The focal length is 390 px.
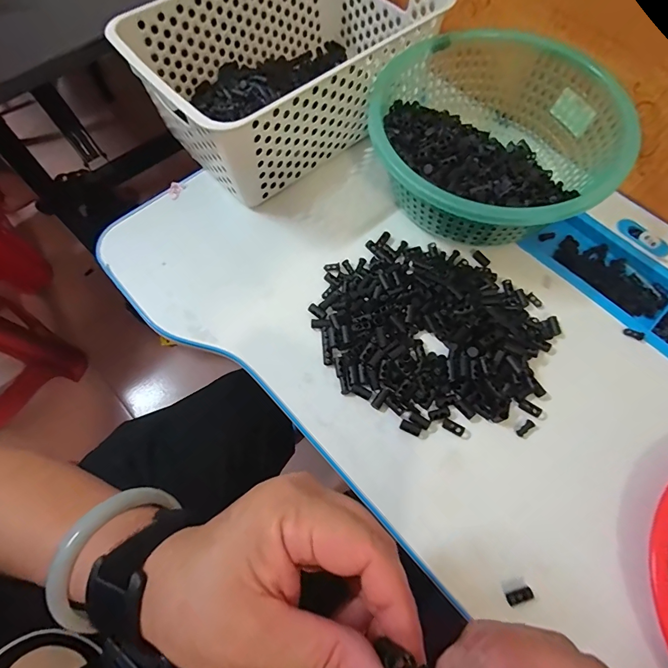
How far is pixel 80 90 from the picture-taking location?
121.0cm

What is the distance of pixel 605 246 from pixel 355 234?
0.908ft

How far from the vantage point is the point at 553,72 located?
0.421m

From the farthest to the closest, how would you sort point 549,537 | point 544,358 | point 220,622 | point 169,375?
1. point 169,375
2. point 544,358
3. point 549,537
4. point 220,622

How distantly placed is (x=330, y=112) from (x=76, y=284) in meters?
1.018

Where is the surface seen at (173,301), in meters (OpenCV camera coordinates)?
(-0.158, -0.032, 0.383)

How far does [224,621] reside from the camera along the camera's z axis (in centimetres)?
14.0

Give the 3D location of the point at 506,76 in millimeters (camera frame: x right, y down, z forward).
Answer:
(195, -292, 443)

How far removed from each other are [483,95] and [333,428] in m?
0.423

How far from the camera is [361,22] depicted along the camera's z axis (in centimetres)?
51.1

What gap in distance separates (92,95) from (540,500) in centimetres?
158.0

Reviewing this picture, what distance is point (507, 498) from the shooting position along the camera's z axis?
317 mm

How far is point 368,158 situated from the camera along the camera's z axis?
0.468 metres

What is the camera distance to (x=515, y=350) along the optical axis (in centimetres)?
33.9

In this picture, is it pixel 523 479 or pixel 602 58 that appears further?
pixel 602 58

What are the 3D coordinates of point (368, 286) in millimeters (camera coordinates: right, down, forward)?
(33, -46, 380)

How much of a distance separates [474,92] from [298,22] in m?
0.251

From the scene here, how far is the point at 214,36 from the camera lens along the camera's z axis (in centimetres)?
45.1

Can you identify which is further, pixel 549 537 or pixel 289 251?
pixel 289 251

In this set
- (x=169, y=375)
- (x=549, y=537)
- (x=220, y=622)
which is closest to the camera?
(x=220, y=622)

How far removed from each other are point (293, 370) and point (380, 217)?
0.643 feet

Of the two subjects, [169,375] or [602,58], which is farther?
[169,375]

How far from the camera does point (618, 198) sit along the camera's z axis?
0.456m
